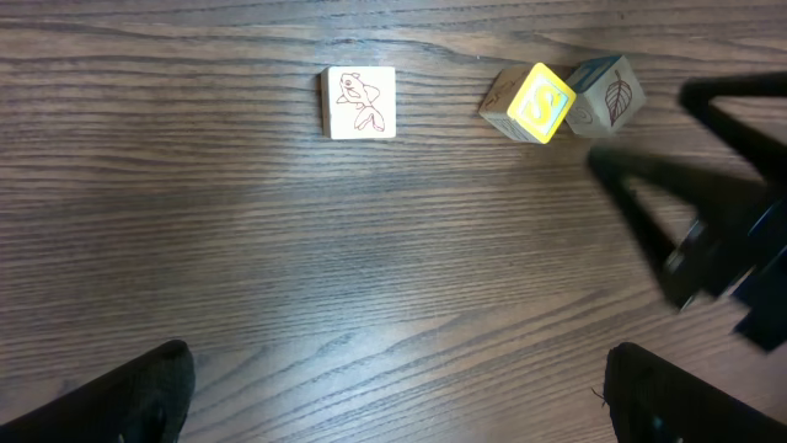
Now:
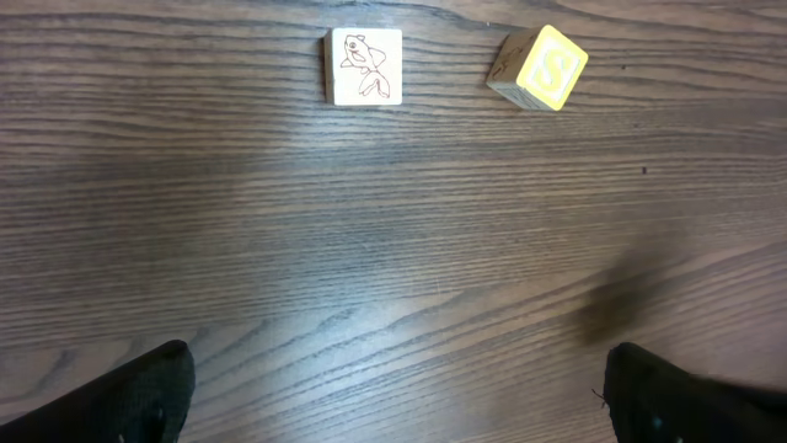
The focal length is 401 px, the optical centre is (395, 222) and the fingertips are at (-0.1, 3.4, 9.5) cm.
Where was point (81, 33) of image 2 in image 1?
[90, 75]
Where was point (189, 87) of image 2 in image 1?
[192, 123]
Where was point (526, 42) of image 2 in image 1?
[519, 77]
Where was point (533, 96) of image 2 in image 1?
[522, 128]
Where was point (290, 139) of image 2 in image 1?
[289, 170]
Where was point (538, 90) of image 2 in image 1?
[528, 122]
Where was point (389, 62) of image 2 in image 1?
[383, 97]
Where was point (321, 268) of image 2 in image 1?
[320, 294]
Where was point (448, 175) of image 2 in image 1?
[442, 201]
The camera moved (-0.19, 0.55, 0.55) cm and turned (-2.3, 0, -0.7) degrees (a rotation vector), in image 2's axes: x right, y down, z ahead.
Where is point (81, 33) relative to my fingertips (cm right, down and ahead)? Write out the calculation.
Same point in image 1: (90, 75)
Lens distortion: small
Corrected for the turn = (90, 75) rotated by (2.3, 0, 0.7) degrees = (87, 53)
Disparity in y = 53 - 33 = 20 px
Pixels from centre = 53 - 222 = -169 px
Depth = (focal length × move down - pixels from centre × move ahead) / disparity = (401 × 0.55 - (-169) × 0.55) / 20 = (220.55 - (-92.95)) / 20 = 313.5 / 20 = 15.7 cm
Right of the camera ≈ -12.5 cm
Down from the camera ≈ -7.5 cm
From the fingertips = (right, down, depth) - fingertips = (-12.5, -7.5, 15.7) - (-0.1, 3.4, 9.5) = (-12.4, -10.9, 6.2) cm
Would closing now pinch that exact spot? no
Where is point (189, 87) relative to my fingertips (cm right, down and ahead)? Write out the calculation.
Same point in image 1: (192, 123)
Lens distortion: small
Corrected for the turn = (192, 123) rotated by (2.3, 0, 0.7) degrees = (191, 103)
Disparity in y = 103 - 87 = 16 px
Pixels from centre = 103 - 222 = -119 px
Depth = (focal length × move down - pixels from centre × move ahead) / disparity = (401 × 0.55 - (-119) × 0.55) / 16 = (220.55 - (-65.45)) / 16 = 286 / 16 = 17.9 cm
Right of the camera = (x - centre x) × depth / focal length = (189 - 395) × 17.9 / 401 = -9.2 cm
Down from the camera = (y - centre y) × depth / focal length = (87 - 222) × 17.9 / 401 = -6.0 cm
From the fingertips = (right, down, depth) - fingertips = (-9.2, -6.0, 17.9) - (-0.1, 3.4, 9.5) = (-9.1, -9.4, 8.4) cm
Would closing now pinch that exact spot? no
